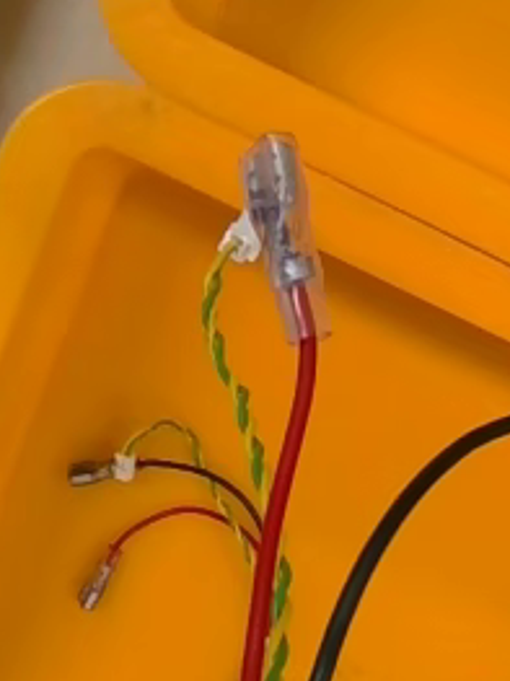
Taking depth into account, what's the distance between the surface at [47, 332] and the surface at [117, 648]?
Close to 11 cm.
Find the distance between the surface at [97, 353] and the surface at [9, 503].
The distance is about 6 cm.
From the surface at [438, 94], how far is the surface at [374, 607]?
Estimated: 15 cm.
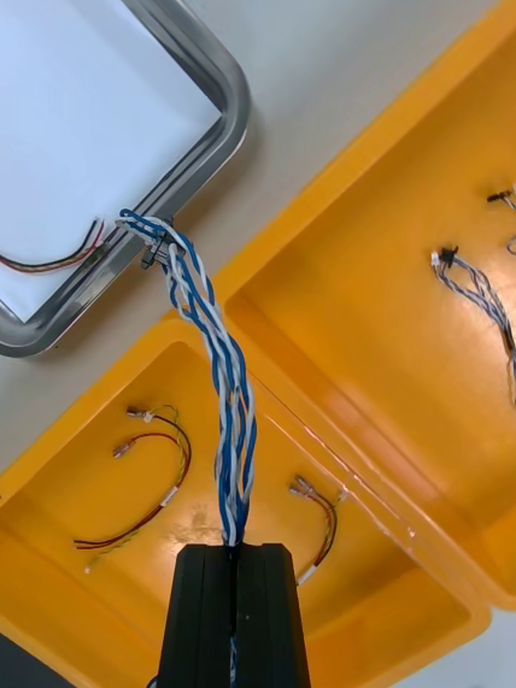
Taking depth into account, what's the distance between the surface at [444, 307] and the surface at [391, 90]?
Close to 15 cm.
Find the distance between the surface at [398, 335] and the surface at [282, 469].
The distance is about 14 cm.
From the surface at [467, 46], how far is the surface at [80, 331]?
Estimated: 31 cm.
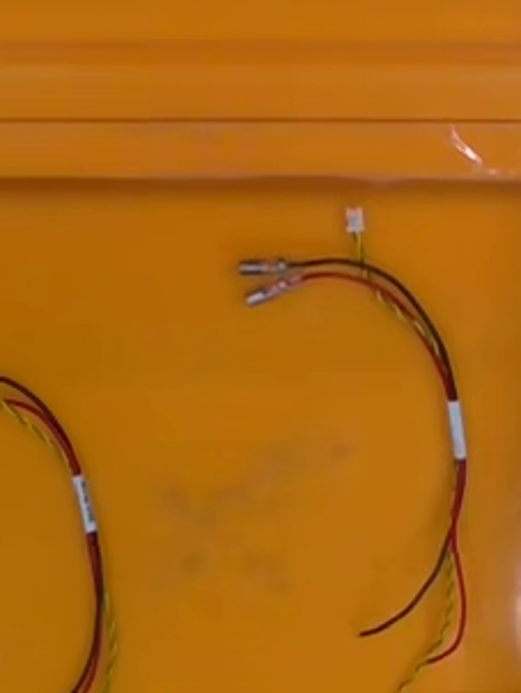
Taking depth into account, what's the distance between the surface at [90, 684] and the surface at [361, 170]?
Close to 25 cm.
Find the distance between the surface at [515, 242] and the surface at [276, 189].
The distance is about 9 cm.
From the surface at [72, 510], how far is the surface at [106, 359]?
Estimated: 6 cm.
